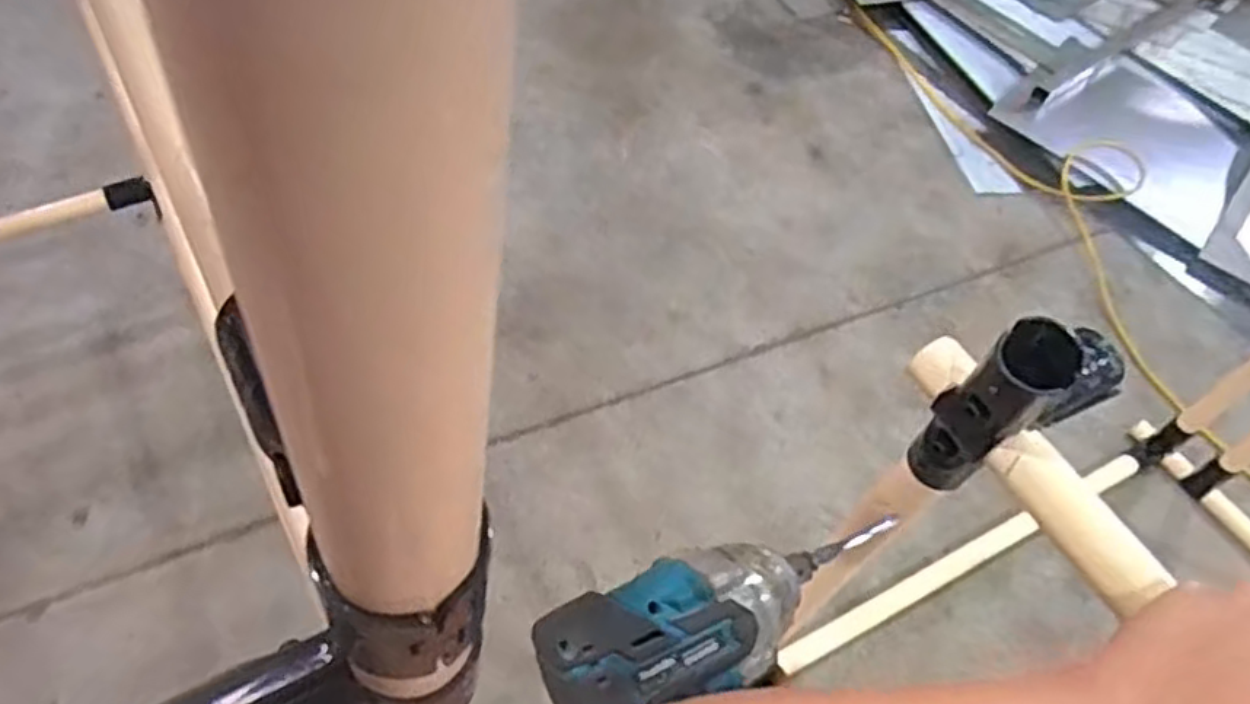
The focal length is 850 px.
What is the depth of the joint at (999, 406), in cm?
40.2
